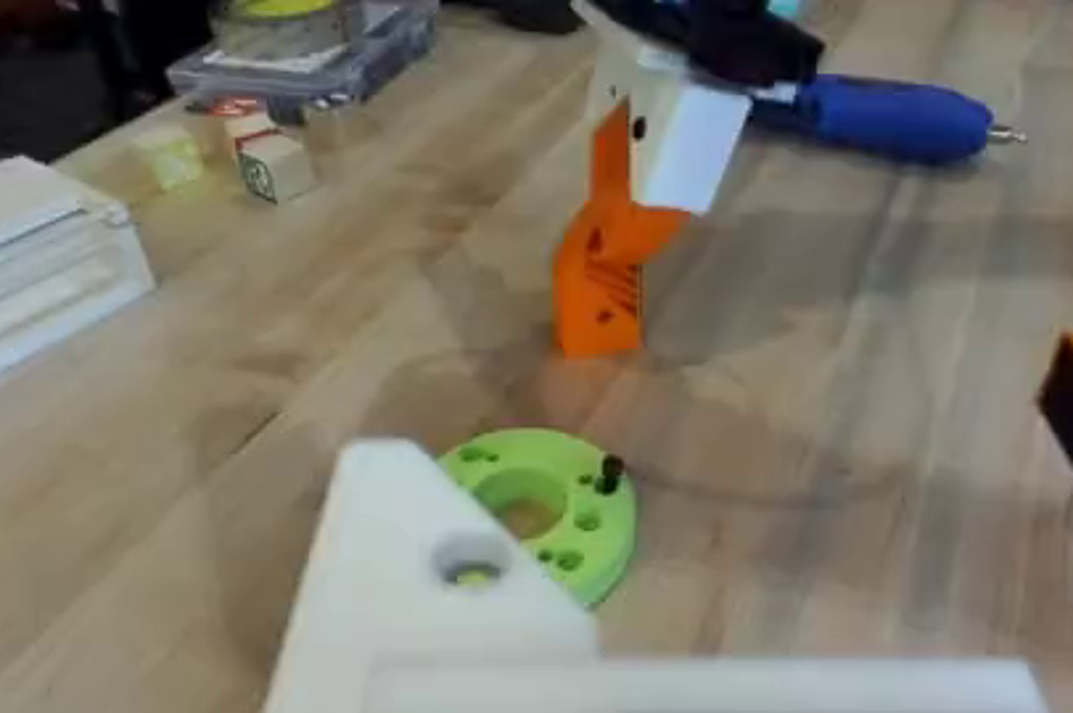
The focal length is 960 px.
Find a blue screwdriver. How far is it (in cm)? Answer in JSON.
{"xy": [913, 122], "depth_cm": 59.4}
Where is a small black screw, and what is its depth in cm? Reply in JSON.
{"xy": [614, 463], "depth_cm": 37.1}
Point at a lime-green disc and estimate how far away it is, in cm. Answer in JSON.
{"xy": [537, 474], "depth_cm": 38.0}
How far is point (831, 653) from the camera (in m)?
0.33
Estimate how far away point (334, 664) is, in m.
0.09
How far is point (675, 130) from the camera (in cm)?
36.8
